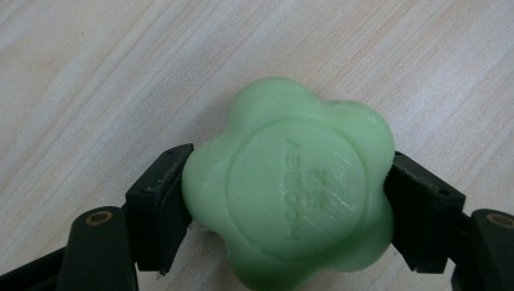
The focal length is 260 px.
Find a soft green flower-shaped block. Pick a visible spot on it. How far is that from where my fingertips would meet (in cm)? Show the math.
Where the fingertips would meet: pixel (279, 163), depth ≈ 11.4 cm
Soft green flower-shaped block: pixel (283, 181), depth ≈ 6.4 cm
Forward = object depth - fingertip depth = 6.4 - 11.4 = -5.0 cm
Right of the fingertips ≈ -0.3 cm
Down from the fingertips ≈ 0.1 cm
Total distance = sqrt(forward^2 + right^2 + down^2) = sqrt((-5.0)^2 + (-0.3)^2 + 0.1^2) = 5.0 cm
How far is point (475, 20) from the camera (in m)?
0.107
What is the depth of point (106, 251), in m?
0.055
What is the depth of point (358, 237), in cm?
6.7
